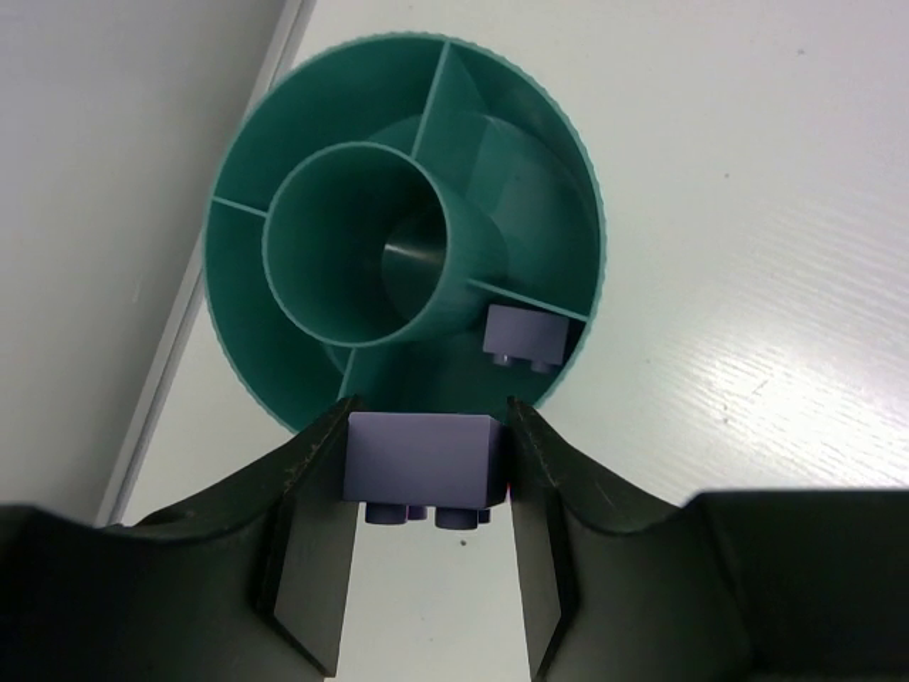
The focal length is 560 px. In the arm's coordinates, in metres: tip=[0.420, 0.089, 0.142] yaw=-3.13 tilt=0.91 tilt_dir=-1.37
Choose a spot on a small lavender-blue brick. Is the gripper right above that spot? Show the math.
Small lavender-blue brick: at (418, 461)
Spot straight below the gripper: (434, 410)
Gap right in the image ~ 0.006 m, after correcting for the viewing angle (in raw pixels, the point is left of the landing spot)
Gap up in the image ~ -0.006 m
Image right, in the arm's axes = (cos(yaw), sin(yaw)) = (cos(-3.13), sin(-3.13)) = (-1.000, -0.012)
Image up, in the arm's axes = (-sin(yaw), cos(yaw)) = (0.012, -1.000)
Move = gap right * image right + gap up * image up = 0.006 * (-1.000, -0.012) + (-0.006) * (0.012, -1.000) = (-0.006, 0.006) m
Goal = tip + move = (0.420, 0.089) + (-0.006, 0.006) = (0.414, 0.095) m
Distance to move = sqrt((-0.006)**2 + 0.006**2) = 0.008 m
Lined up (within 0.02 m)? 0.008 < 0.02, so yes
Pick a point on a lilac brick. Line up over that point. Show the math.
Lilac brick: at (519, 333)
Spot straight below the gripper: (434, 410)
Gap right in the image ~ 0.013 m
Gap up in the image ~ 0.023 m
Image right, in the arm's axes = (cos(yaw), sin(yaw)) = (cos(-3.13), sin(-3.13)) = (-1.000, -0.012)
Image up, in the arm's axes = (-sin(yaw), cos(yaw)) = (0.012, -1.000)
Move = gap right * image right + gap up * image up = 0.013 * (-1.000, -0.012) + 0.023 * (0.012, -1.000) = (-0.013, -0.023) m
Goal = tip + move = (0.420, 0.089) + (-0.013, -0.023) = (0.407, 0.066) m
Distance to move = sqrt((-0.013)**2 + (-0.023)**2) = 0.026 m
Already lined up (within 0.02 m)? 0.026 >= 0.02, so no
